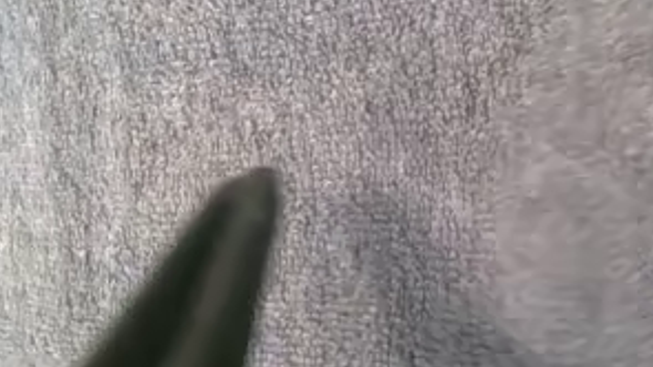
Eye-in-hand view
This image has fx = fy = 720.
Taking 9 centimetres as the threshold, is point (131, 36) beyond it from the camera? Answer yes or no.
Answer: yes
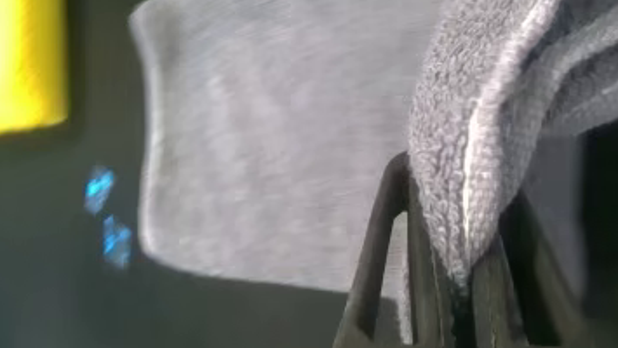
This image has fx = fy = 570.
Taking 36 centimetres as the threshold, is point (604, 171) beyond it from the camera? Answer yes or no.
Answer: no
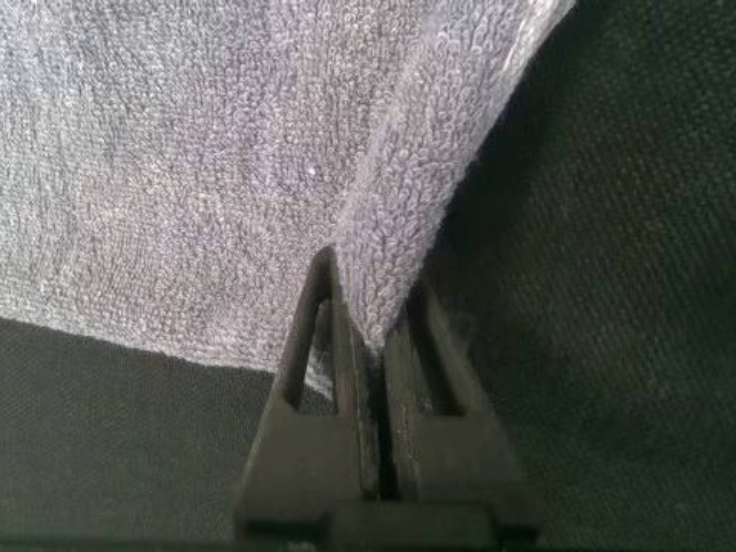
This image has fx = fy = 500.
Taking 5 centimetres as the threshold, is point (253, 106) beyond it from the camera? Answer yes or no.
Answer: yes
